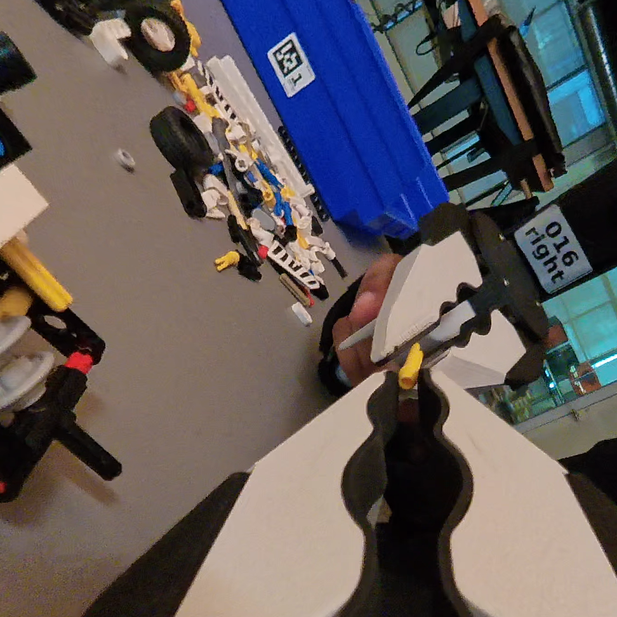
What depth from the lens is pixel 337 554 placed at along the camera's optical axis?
73 mm

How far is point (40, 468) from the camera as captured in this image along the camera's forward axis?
0.138m

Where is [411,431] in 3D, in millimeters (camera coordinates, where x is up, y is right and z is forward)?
(-80, 65, 313)

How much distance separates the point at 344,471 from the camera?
3.59 inches

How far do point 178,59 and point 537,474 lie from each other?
303 millimetres

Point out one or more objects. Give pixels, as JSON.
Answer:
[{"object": "small yellow plastic pin", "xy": [409, 368]}]

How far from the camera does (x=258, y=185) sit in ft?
1.202

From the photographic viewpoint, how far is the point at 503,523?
2.90 inches

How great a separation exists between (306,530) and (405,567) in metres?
0.216

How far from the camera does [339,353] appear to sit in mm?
263

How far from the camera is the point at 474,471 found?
87 millimetres

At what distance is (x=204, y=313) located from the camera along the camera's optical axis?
24.3 cm

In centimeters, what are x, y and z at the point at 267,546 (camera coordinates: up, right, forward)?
(-3.7, -0.7, 7.7)
